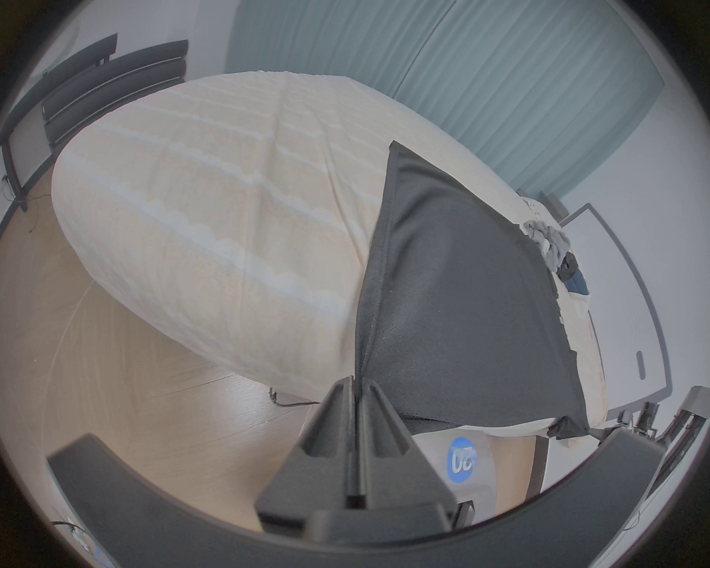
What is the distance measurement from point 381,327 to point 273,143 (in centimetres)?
24.0

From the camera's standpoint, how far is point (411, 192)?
230mm

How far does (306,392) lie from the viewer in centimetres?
15.6

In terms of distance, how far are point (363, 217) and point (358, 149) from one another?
15.9 centimetres

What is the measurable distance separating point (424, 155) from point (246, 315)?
1.594ft

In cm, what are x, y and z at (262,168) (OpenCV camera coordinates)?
(-9.2, -11.7, 16.5)

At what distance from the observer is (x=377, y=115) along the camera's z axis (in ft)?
1.404

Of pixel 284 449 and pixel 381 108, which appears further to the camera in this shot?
pixel 381 108

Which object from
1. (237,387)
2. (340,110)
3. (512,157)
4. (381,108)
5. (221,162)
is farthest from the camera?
(512,157)

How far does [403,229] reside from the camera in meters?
0.192

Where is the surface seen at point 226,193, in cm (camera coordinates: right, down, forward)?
(-10.8, -7.8, 13.7)

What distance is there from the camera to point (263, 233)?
0.136 meters

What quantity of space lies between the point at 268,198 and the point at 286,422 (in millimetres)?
510

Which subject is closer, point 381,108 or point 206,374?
point 206,374

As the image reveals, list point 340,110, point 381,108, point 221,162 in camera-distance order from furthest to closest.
point 381,108 > point 340,110 > point 221,162

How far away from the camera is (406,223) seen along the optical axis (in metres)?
0.199

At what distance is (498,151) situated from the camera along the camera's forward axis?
44.24 inches

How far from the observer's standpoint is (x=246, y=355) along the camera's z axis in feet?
0.417

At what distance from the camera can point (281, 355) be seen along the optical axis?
0.410ft

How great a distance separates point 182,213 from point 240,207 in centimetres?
4.8

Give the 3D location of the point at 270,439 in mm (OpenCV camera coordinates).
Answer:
(-207, 387, 376)

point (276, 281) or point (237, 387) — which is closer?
point (276, 281)
